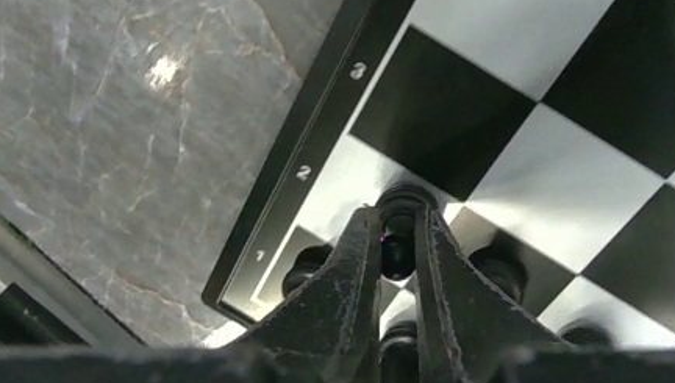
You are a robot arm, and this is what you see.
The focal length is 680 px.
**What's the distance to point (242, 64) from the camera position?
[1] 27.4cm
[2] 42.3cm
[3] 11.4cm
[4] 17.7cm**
[4] 17.7cm

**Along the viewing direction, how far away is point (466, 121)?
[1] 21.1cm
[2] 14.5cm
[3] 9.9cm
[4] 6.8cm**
[2] 14.5cm

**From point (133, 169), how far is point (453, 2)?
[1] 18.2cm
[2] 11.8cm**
[2] 11.8cm

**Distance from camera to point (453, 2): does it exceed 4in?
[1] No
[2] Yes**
[2] Yes

